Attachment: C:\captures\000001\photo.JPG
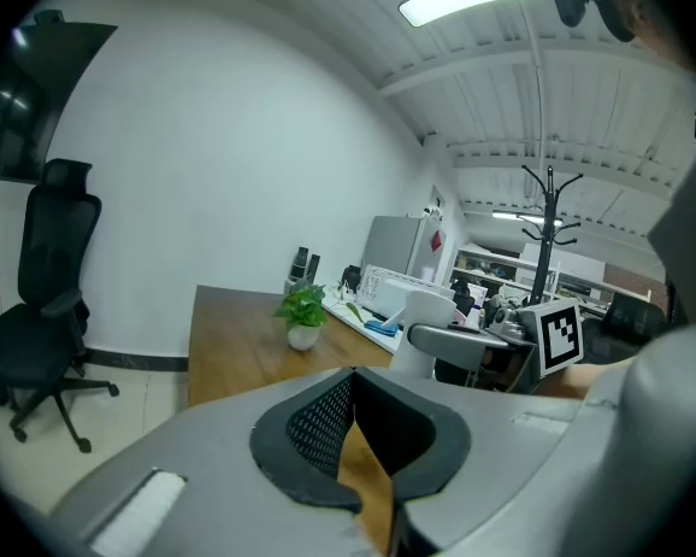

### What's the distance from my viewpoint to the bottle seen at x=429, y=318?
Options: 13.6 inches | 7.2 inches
7.2 inches

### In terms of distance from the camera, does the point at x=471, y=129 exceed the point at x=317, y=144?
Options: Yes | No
Yes

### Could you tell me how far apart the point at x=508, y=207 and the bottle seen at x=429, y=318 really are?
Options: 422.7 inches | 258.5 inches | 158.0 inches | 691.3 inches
158.0 inches

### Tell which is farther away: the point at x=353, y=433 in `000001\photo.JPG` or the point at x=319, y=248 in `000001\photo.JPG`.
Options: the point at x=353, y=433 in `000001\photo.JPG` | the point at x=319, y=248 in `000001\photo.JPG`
the point at x=319, y=248 in `000001\photo.JPG`

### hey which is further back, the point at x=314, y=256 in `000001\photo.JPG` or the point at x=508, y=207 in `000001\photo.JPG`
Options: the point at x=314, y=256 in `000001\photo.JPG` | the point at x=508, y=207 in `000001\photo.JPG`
the point at x=508, y=207 in `000001\photo.JPG`

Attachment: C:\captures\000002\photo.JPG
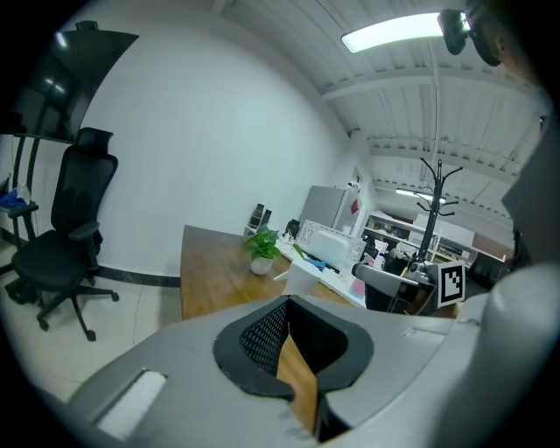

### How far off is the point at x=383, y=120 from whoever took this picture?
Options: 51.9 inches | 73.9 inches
51.9 inches

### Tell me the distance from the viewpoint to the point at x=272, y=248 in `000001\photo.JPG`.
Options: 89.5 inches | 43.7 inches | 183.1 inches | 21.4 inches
43.7 inches

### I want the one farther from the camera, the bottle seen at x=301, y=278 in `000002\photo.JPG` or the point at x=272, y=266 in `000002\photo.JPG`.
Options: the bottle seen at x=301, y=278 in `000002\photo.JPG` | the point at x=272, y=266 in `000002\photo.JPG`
the point at x=272, y=266 in `000002\photo.JPG`

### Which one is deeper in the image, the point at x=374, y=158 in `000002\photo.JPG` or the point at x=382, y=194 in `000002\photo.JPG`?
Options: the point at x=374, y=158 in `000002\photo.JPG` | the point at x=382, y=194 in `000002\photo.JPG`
the point at x=382, y=194 in `000002\photo.JPG`

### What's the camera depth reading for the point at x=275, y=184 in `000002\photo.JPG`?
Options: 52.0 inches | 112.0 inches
52.0 inches

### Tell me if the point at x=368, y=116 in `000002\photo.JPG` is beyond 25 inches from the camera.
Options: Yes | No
Yes

